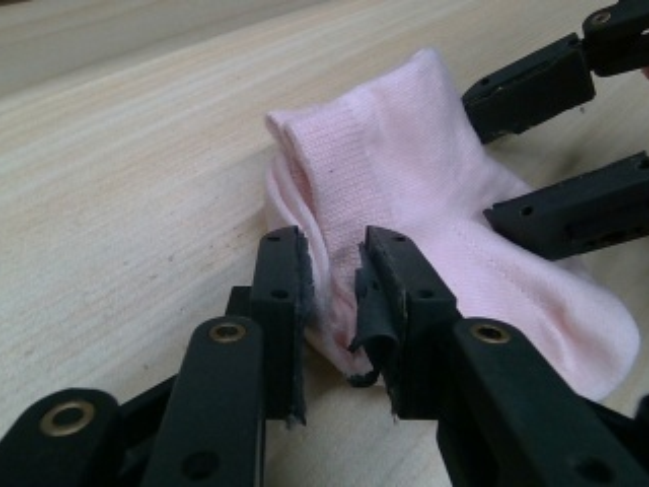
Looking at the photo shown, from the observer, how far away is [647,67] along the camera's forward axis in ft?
0.487

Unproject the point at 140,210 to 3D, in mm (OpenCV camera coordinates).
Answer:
(-51, -9, 119)

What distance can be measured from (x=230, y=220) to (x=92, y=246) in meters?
0.037

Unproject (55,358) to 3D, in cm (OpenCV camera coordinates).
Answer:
(-6.1, 2.6, 9.5)

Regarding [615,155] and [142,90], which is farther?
[615,155]

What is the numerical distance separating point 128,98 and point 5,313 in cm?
7.7

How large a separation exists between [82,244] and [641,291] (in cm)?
17.7

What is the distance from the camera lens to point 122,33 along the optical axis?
6.00 inches

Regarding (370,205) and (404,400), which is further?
(370,205)

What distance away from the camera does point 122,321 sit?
0.338 feet

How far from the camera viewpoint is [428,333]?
7.0cm

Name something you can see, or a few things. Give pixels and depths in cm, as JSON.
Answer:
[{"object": "sock", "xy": [392, 171], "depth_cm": 11.0}]

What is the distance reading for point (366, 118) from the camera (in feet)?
0.341

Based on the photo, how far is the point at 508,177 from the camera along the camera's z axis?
0.136m

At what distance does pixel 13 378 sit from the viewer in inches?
3.56

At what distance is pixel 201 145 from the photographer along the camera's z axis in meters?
0.137

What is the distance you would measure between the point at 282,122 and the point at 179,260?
1.80 inches

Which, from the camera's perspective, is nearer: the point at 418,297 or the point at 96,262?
the point at 418,297
